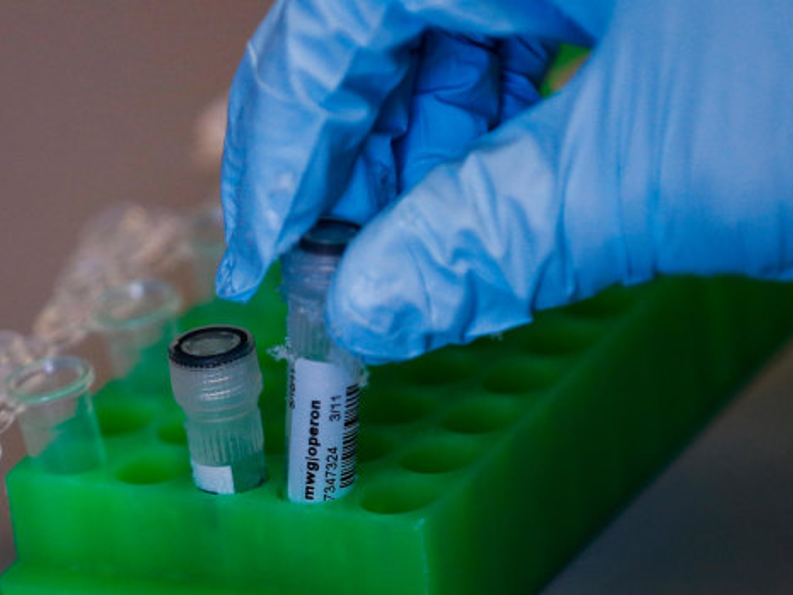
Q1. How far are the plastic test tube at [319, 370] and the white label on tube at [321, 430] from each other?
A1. About 0.8 centimetres apart.

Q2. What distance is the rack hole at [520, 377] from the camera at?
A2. 27.8 centimetres from the camera.

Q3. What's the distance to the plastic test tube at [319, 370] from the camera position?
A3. I'd estimate 24.2 centimetres.

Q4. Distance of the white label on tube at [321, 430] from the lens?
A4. The white label on tube at [321, 430] sits about 24.4 centimetres away.

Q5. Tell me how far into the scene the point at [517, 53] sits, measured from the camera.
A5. Estimated at 27.2 centimetres.

